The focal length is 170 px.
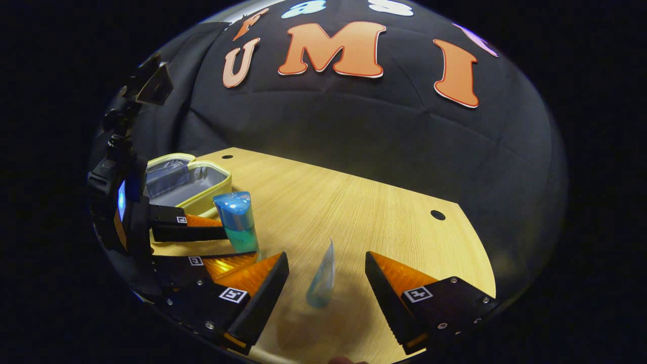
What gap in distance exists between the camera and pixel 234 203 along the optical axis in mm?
151

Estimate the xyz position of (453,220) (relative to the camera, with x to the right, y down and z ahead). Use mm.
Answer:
(394, 119, 379)

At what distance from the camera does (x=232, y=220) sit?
149 mm

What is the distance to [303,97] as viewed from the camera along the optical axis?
0.48 m

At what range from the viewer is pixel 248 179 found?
46.3cm

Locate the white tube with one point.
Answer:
[322, 277]

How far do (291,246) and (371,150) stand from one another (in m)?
0.41

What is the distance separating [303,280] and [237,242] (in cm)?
11.6

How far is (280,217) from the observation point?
333 millimetres

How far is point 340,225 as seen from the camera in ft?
1.09

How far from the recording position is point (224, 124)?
66.7 cm

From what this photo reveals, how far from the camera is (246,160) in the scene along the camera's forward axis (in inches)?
23.66

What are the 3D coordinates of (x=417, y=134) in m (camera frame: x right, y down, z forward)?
(0.277, -0.179, 0.414)

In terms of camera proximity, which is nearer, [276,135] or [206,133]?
[276,135]

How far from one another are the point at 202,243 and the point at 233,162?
17.58 inches

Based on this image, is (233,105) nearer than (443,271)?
No

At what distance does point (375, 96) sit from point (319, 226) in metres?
0.43
